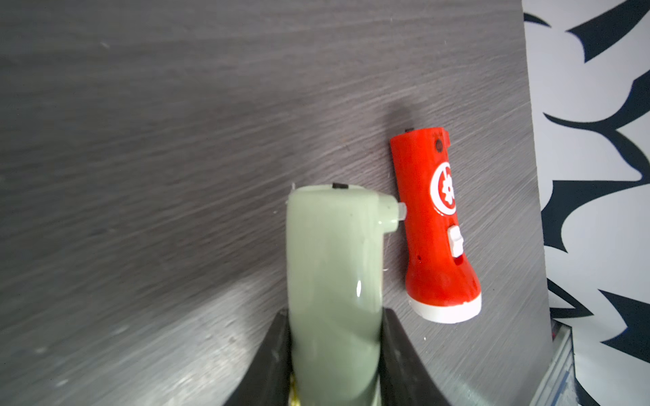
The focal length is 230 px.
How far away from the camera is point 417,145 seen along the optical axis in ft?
0.469

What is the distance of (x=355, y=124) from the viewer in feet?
0.486

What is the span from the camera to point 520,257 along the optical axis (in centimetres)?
29.3

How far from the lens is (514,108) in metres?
0.267

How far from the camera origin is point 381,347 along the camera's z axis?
82 millimetres

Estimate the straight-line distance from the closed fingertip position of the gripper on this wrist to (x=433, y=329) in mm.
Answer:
153

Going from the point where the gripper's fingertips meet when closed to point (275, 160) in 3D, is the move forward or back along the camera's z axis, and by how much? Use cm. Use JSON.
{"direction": "forward", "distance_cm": 2.7}

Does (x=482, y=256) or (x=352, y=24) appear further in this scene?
(x=482, y=256)

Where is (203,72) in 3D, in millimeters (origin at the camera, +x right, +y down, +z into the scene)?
(-58, -52, 103)

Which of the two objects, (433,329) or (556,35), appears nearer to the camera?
(433,329)

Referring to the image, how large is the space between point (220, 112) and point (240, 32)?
0.038 meters

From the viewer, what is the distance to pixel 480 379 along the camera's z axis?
250mm

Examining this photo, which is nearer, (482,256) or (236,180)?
(236,180)

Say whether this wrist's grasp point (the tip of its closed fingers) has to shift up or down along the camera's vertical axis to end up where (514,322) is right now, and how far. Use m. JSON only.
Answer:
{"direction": "down", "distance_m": 0.103}

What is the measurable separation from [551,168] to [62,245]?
52.5 cm

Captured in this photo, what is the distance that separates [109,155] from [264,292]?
8.8 centimetres

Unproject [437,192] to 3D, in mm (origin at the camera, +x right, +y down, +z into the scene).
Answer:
(66, -2, 142)

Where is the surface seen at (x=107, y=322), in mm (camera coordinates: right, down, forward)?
(-89, 48, 90)

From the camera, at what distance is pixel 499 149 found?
0.251 meters

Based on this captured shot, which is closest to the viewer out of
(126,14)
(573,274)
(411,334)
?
(126,14)

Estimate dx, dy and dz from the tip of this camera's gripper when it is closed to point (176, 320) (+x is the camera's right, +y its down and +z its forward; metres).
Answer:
(-0.070, 0.003, 0.007)

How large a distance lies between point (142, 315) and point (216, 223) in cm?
4.5

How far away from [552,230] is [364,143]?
1.408ft

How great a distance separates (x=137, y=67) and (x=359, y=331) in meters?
0.127

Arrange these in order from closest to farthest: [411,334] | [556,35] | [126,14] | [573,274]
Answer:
1. [126,14]
2. [411,334]
3. [556,35]
4. [573,274]

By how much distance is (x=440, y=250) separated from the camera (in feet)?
0.471

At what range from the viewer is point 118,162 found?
0.090 metres
